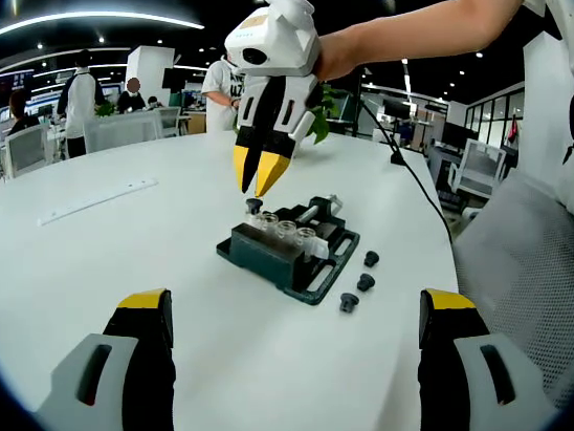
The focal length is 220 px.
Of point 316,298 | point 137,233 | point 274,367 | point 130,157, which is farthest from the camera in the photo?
point 130,157

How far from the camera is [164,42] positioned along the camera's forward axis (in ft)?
12.559

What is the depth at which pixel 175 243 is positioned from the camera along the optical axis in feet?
0.875

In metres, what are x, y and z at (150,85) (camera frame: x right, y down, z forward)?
(-3.601, -3.276, 4.222)

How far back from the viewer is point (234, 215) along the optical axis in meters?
0.354

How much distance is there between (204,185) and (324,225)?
11.55 inches

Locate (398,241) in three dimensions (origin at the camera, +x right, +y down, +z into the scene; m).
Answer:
(0.177, 0.044, 0.322)

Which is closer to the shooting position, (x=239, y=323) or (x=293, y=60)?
(x=293, y=60)

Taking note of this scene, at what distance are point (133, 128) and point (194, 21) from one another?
4187 millimetres

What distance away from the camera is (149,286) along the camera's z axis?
0.195m

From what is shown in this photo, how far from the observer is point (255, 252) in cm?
22.1

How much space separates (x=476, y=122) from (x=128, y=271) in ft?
21.114

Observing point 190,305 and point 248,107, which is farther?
point 248,107

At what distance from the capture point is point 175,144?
86.4 cm

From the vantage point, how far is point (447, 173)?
2095 mm

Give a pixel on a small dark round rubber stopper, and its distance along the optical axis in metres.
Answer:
[254, 208], 0.241 metres

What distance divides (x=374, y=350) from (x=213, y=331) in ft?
0.459

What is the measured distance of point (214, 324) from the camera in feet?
0.567
